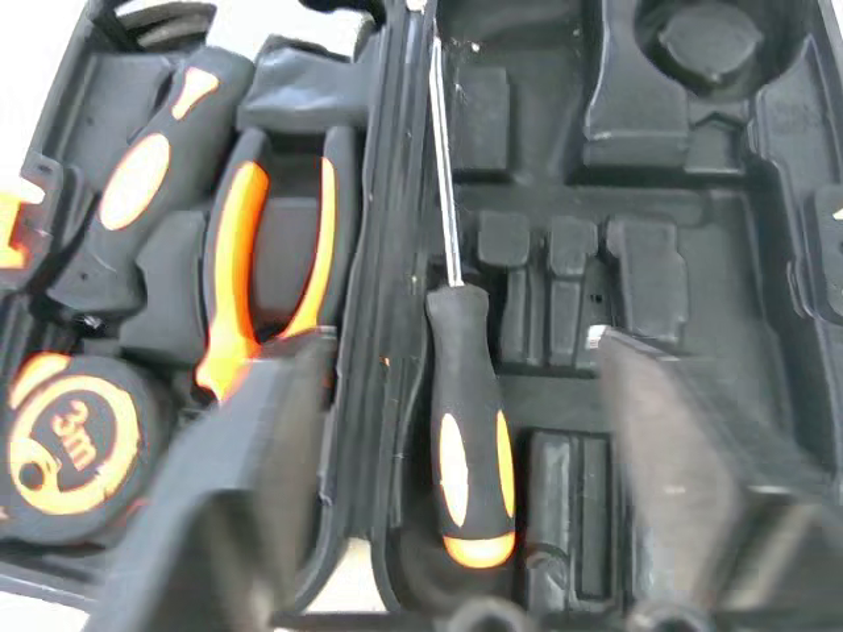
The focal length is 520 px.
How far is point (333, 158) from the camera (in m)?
0.17
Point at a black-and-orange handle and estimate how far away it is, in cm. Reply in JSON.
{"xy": [244, 187], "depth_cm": 18.1}
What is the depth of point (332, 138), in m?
0.18
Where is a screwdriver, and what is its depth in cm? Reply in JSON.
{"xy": [469, 433], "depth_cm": 14.3}
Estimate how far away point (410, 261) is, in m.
0.16
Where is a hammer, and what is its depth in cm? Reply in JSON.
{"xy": [167, 171], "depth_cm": 18.0}
